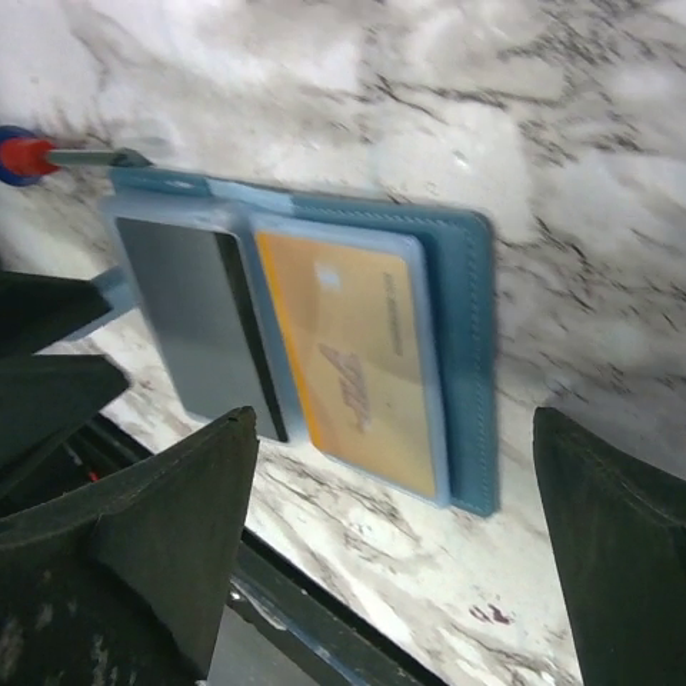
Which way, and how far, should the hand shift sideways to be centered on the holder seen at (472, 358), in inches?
Looks like 0.8 inches right.

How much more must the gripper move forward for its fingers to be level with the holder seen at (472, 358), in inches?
Around 0.6 inches to go.

